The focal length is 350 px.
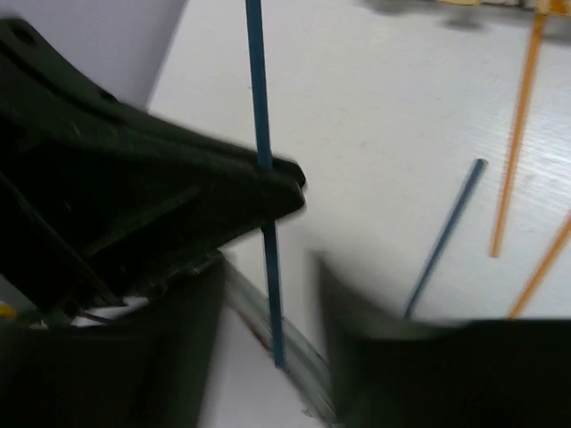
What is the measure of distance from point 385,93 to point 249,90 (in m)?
0.201

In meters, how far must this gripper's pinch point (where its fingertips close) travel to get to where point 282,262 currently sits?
0.252

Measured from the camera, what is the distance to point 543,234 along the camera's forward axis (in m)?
0.249

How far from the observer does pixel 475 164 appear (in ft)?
0.924

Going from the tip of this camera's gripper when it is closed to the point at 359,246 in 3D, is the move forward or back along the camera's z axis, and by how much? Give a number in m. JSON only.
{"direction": "forward", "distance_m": 0.191}

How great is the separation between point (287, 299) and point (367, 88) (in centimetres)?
23.8

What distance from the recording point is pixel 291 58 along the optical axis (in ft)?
1.397

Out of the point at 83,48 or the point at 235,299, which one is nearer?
the point at 235,299

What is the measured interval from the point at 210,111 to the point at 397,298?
37.7 cm

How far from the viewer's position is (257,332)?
0.407 meters

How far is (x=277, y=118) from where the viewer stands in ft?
1.410

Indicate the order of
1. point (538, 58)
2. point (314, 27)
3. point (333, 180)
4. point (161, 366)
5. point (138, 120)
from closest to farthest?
point (161, 366) → point (138, 120) → point (538, 58) → point (333, 180) → point (314, 27)

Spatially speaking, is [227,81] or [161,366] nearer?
[161,366]

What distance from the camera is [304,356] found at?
1.200 ft

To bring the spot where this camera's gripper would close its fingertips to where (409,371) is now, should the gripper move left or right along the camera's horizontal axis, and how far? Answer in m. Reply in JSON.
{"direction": "right", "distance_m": 0.024}

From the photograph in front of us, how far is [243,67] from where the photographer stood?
0.482 m

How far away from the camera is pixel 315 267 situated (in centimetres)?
37.0

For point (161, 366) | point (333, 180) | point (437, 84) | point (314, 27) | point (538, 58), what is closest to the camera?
point (161, 366)

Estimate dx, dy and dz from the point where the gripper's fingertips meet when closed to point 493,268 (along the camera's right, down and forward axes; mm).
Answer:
(166, 21, 117)

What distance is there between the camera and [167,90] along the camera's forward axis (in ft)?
1.986

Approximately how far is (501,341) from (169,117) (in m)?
0.628

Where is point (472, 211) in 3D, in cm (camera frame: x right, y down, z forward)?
(15.0, -0.6, 28.0)

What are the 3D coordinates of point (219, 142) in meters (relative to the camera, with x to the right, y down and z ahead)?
(-0.025, -0.029, 0.131)

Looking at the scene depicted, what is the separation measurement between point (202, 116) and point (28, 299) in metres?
0.455

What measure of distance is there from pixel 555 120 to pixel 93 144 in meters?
0.298

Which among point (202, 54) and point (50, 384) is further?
point (202, 54)

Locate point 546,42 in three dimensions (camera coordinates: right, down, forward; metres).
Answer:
(0.197, -0.134, 0.261)
